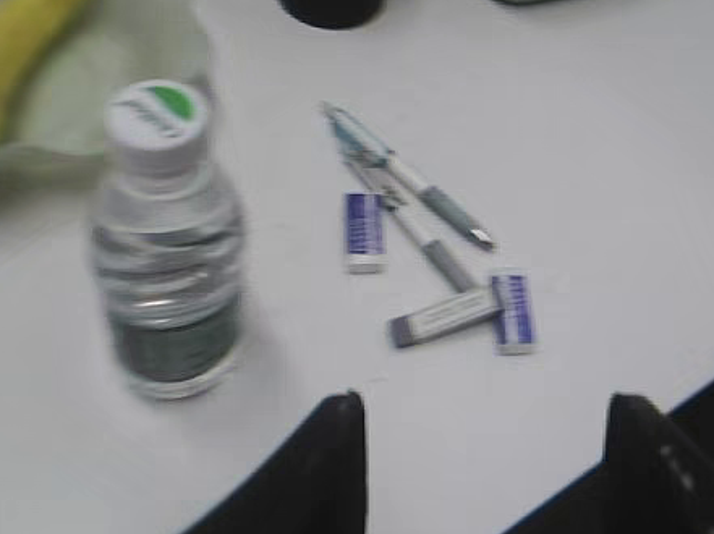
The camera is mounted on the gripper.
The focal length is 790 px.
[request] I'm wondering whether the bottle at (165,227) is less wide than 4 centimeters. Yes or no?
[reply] no
